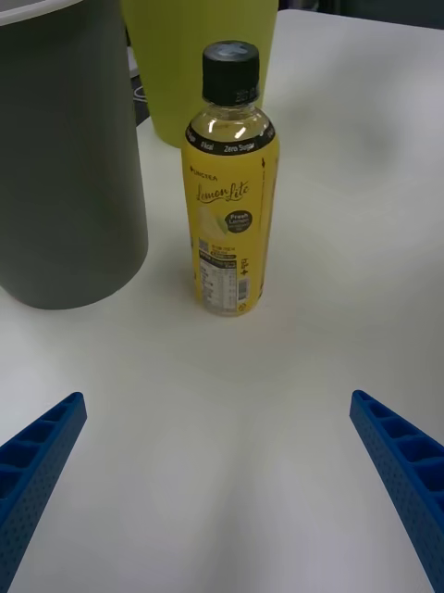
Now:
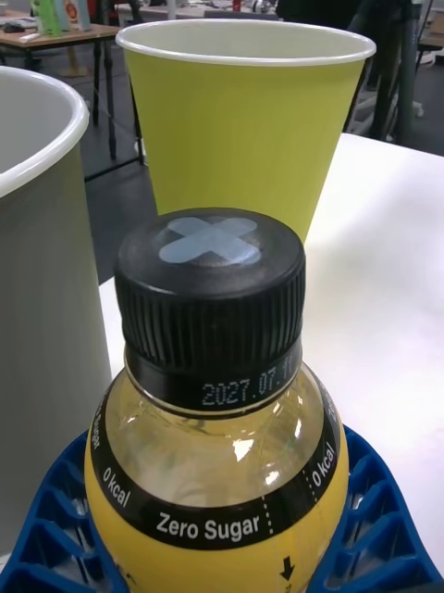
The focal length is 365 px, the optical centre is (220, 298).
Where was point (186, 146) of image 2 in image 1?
[162, 3]
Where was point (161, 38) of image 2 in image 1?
out of view
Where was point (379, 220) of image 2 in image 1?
[324, 80]
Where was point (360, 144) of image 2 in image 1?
[304, 17]
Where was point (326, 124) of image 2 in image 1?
out of view
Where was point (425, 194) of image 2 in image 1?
[362, 54]
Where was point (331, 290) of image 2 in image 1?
[288, 134]
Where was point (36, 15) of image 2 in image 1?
out of view
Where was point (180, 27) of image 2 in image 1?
out of view
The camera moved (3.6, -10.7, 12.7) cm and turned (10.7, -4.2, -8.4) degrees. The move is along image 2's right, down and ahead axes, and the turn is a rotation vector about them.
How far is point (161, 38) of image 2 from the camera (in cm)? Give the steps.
Match in image 1: out of view, so can't triangulate
Depth by eye ~ 33.2 cm
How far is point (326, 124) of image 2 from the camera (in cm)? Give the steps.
Match in image 1: out of view, so can't triangulate
Depth by eye ~ 27.8 cm
